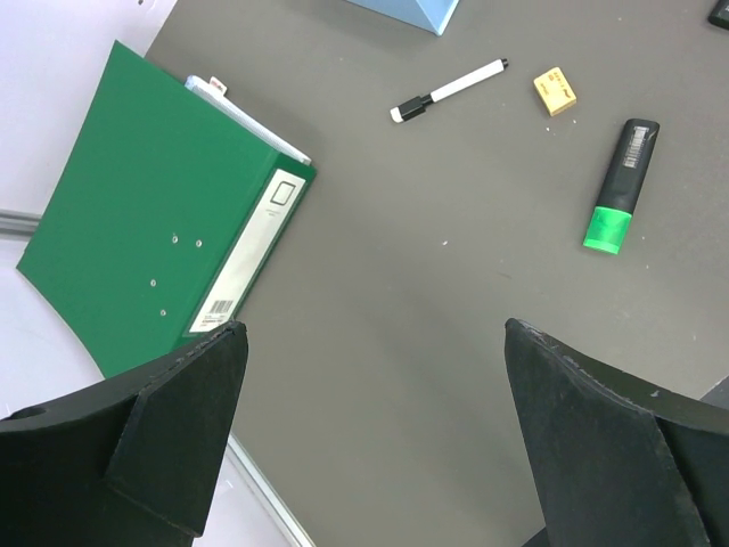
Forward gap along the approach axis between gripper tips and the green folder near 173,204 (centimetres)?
26.0 centimetres.
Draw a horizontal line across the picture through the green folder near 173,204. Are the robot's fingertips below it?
Yes.
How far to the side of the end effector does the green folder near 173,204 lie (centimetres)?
Left 20.3 centimetres.
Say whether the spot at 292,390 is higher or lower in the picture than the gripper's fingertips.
Lower.
